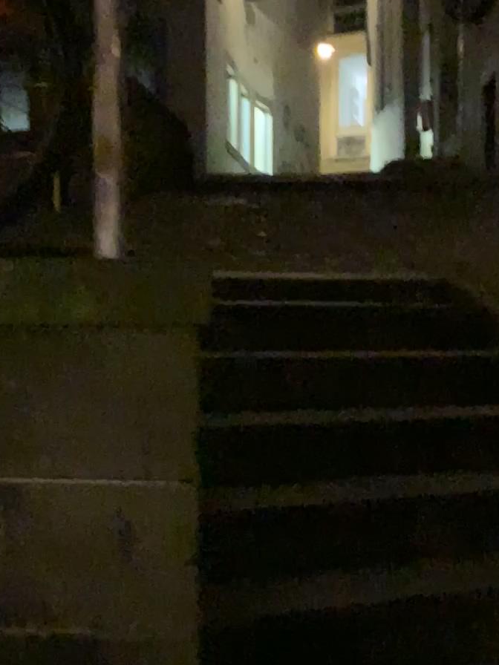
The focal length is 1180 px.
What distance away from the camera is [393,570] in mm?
3094

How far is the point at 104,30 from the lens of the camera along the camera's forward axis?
6.25ft

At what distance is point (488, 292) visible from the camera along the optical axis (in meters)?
4.85

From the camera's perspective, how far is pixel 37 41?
2.09 meters

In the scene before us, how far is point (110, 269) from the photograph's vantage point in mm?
1766

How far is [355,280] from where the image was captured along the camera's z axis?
4784 mm

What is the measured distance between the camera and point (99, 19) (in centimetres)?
190

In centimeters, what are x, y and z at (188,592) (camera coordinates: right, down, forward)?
(-9, 39, 177)

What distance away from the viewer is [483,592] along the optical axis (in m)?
3.10

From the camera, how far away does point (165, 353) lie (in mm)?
1756
